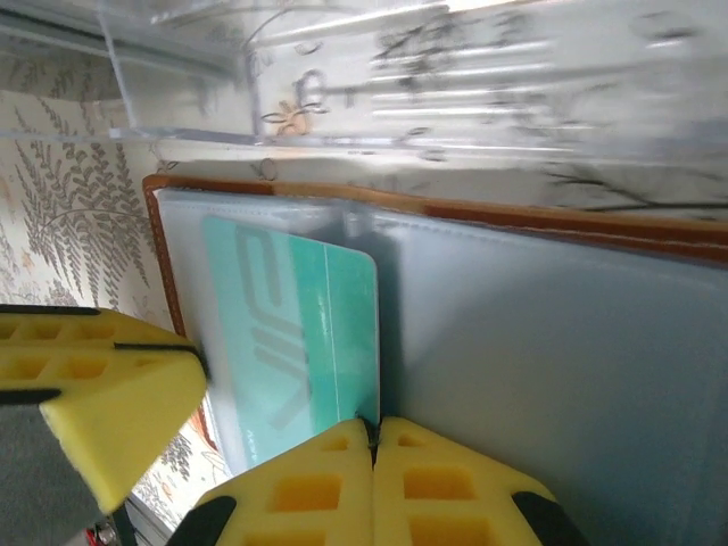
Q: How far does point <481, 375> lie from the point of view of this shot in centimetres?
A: 8.5 centimetres
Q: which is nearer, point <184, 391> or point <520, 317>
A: point <520, 317>
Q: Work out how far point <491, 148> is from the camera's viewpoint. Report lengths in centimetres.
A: 7.3 centimetres
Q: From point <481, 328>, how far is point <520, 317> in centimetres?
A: 0.8 centimetres
